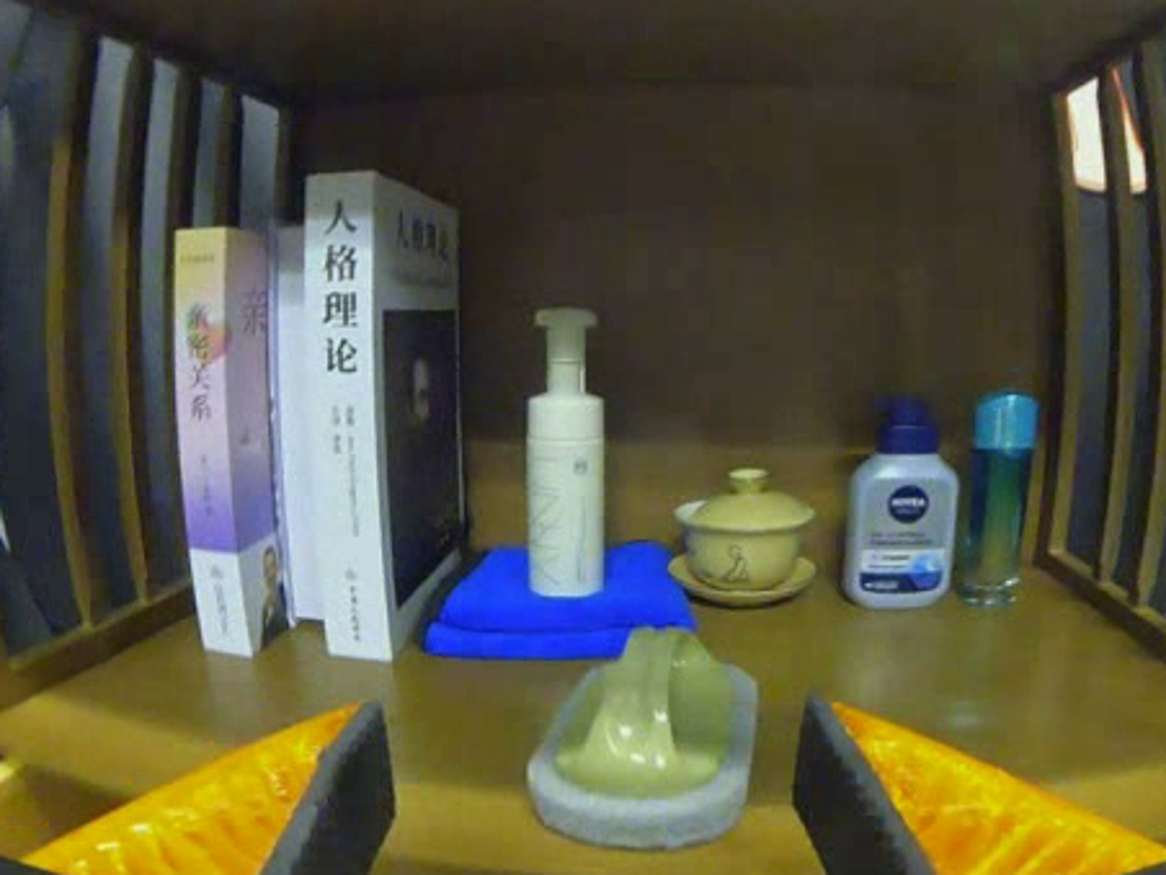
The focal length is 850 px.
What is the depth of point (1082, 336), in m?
0.49
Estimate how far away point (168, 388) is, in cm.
41.8
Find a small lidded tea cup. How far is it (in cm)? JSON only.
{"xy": [744, 535], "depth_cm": 45.2}
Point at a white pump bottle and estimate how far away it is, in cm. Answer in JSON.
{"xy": [566, 452], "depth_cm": 45.1}
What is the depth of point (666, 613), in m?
0.41
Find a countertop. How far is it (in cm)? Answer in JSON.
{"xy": [999, 700], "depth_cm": 32.9}
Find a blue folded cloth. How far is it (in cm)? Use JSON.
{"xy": [561, 625], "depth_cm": 40.0}
